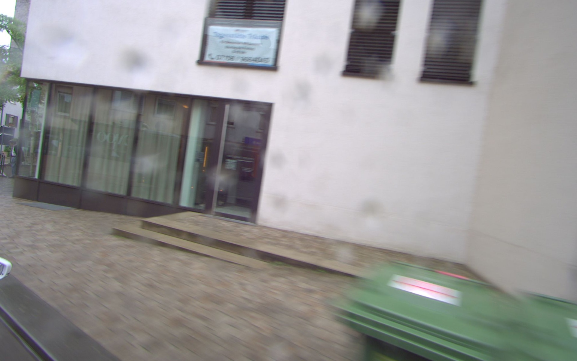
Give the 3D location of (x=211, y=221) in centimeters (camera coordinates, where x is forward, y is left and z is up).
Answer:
(637, 169, -69)

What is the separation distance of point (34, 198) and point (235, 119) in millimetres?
6274

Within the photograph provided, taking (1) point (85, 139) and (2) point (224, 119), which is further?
(1) point (85, 139)

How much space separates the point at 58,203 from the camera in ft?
26.7

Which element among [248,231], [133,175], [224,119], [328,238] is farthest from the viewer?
[133,175]

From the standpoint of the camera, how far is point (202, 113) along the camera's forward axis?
25.1 feet

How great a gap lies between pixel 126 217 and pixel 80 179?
7.86 feet

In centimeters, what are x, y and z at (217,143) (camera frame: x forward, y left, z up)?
(714, 173, 104)

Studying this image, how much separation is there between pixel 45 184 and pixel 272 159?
257 inches

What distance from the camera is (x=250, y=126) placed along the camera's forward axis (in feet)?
36.3

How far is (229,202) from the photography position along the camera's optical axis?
10.8 metres

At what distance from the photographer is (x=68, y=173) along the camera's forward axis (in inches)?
341

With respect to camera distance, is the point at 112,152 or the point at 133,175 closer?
the point at 133,175

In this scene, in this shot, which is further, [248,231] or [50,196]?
[50,196]

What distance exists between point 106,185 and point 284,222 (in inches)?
208

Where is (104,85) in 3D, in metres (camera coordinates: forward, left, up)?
(7.74, 4.83, 2.59)

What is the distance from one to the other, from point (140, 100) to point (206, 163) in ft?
7.87

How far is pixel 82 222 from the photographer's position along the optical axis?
6285 millimetres

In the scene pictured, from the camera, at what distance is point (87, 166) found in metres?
8.01

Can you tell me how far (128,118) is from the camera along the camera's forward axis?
320 inches

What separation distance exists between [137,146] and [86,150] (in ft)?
4.72

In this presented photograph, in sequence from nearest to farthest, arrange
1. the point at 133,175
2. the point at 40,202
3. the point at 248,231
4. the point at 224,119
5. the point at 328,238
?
the point at 248,231 < the point at 328,238 < the point at 224,119 < the point at 133,175 < the point at 40,202

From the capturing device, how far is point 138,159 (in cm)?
804
